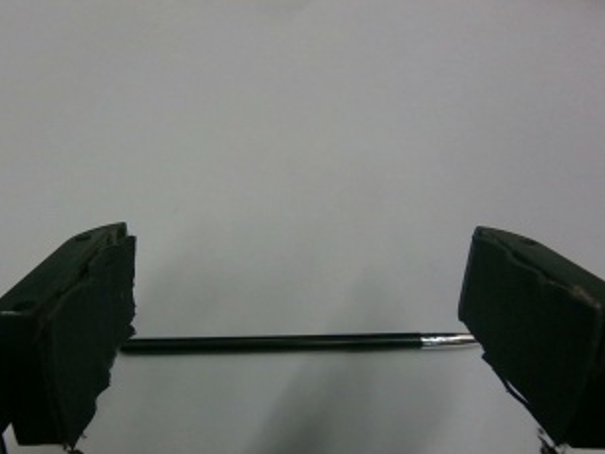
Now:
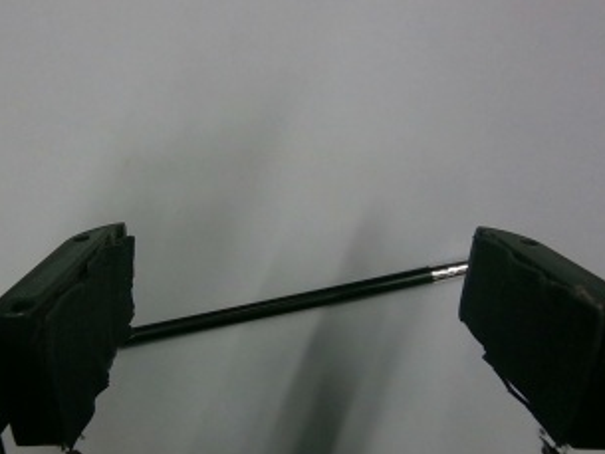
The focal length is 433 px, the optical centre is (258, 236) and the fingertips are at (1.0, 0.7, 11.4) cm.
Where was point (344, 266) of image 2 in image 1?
[341, 318]
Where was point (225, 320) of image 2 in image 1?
[223, 346]
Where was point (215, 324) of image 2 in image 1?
[213, 348]
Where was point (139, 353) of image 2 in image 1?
[139, 364]
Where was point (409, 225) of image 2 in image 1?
[404, 293]
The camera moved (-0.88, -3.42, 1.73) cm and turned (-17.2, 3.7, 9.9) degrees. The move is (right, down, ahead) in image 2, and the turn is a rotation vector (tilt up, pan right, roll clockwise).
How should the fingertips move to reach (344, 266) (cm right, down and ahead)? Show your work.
In image 1: (341, 318)
Lens distortion: small
Corrected for the turn = (341, 318) rotated by (17.2, -3.7, -9.9) degrees = (313, 174)
Disparity in y = 174 - 266 = -92 px
Pixels from centre = 174 - 236 = -62 px
Depth = (focal length × move down - pixels from centre × move ahead) / disparity = (433 × (-3.42) - (-62) × 1.73) / (-92) = (-1480.86 - (-107.26)) / (-92) = -1373.6 / (-92) = 14.9 cm
Right of the camera = (x - centre x) × depth / focal length = (344 - 258) × 14.9 / 433 = 3.0 cm
Down from the camera = (y - centre y) × depth / focal length = (266 - 236) × 14.9 / 433 = 1.0 cm
From the fingertips = (right, down, depth) - fingertips = (3.0, 1.0, 14.9) - (1.0, 0.7, 11.4) = (2.0, 0.3, 3.5) cm
Between the fingers? no
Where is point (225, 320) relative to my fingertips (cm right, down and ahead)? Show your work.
In image 1: (223, 346)
Lens distortion: small
Corrected for the turn = (223, 346) rotated by (17.2, -3.7, -9.9) degrees = (204, 221)
Disparity in y = 221 - 320 = -99 px
Pixels from centre = 221 - 236 = -15 px
Depth = (focal length × move down - pixels from centre × move ahead) / disparity = (433 × (-3.42) - (-15) × 1.73) / (-99) = (-1480.86 - (-25.95)) / (-99) = -1454.91 / (-99) = 14.7 cm
Right of the camera = (x - centre x) × depth / focal length = (225 - 258) × 14.7 / 433 = -1.1 cm
Down from the camera = (y - centre y) × depth / focal length = (320 - 236) × 14.7 / 433 = 2.9 cm
From the fingertips = (right, down, depth) - fingertips = (-1.1, 2.9, 14.7) - (1.0, 0.7, 11.4) = (-2.1, 2.2, 3.3) cm
Between the fingers? no
